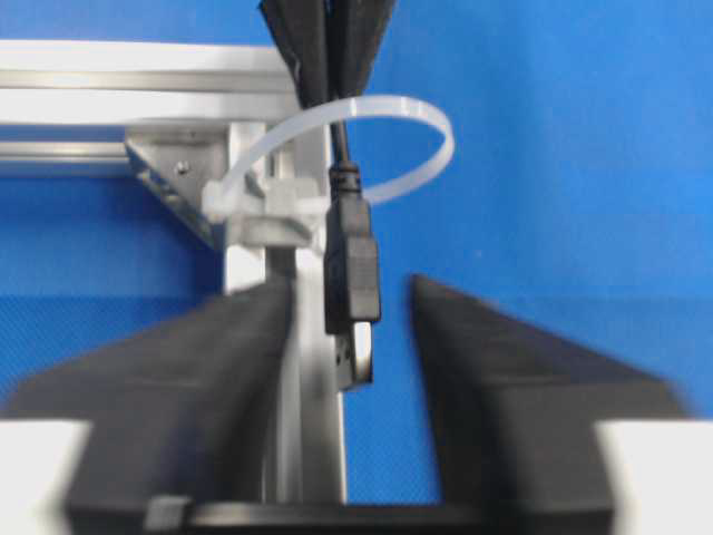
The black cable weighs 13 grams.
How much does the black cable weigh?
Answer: The black cable weighs 13 grams.
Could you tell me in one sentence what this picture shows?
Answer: A black cable with a connector on its end hangs in front of a silver metal frame and a looped white zip tie, with blurry dark gripper fingers on either side and a blue background.
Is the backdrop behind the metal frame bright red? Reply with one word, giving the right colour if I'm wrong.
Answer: Blue
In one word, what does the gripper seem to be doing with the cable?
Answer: Grasping
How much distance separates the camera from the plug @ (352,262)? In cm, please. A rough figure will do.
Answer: 16 cm.
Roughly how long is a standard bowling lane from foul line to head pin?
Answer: About 18 metres (60 feet)
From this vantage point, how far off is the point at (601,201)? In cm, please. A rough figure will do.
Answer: 25 cm.
